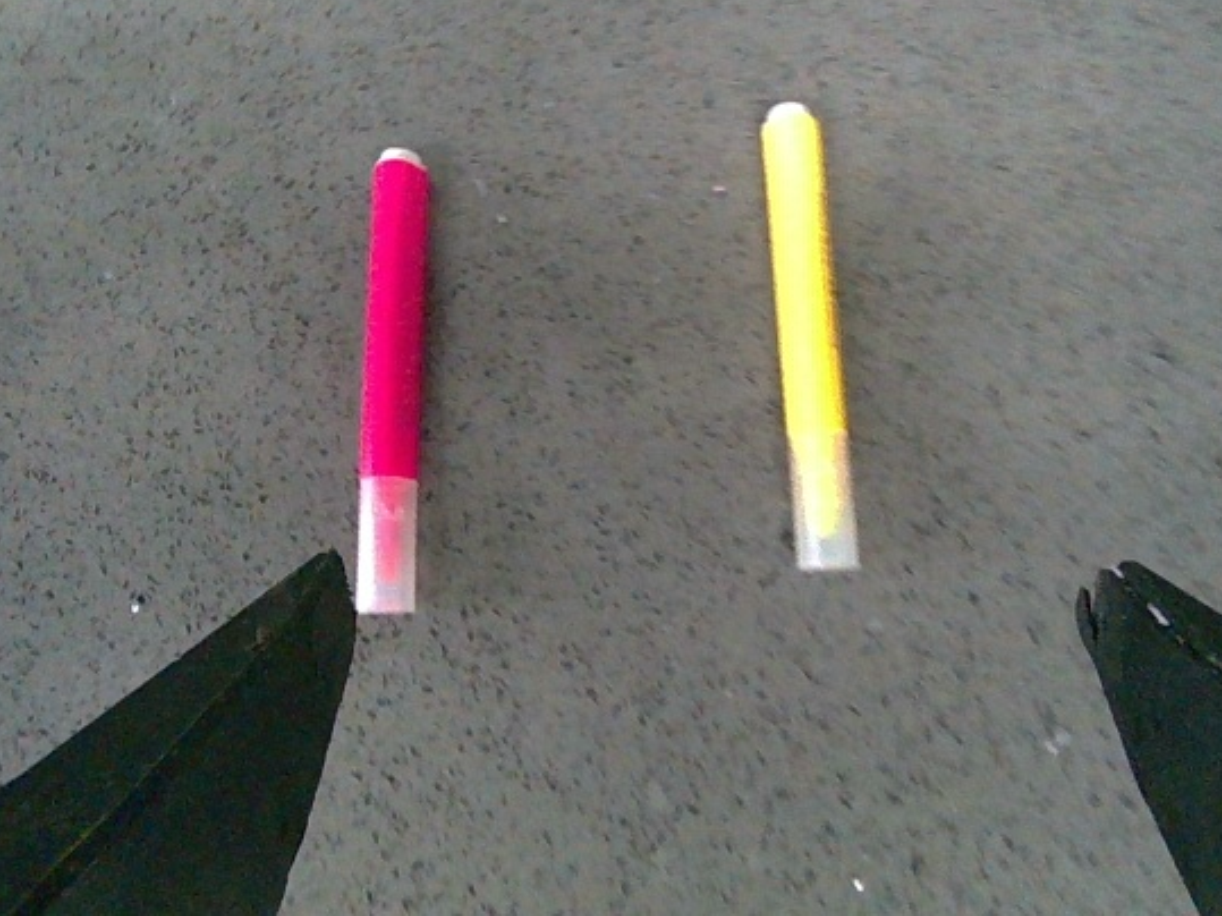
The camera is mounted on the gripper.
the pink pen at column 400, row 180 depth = 25.8 cm.
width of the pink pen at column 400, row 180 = 1.5 cm.
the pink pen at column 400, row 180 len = 12.9 cm.
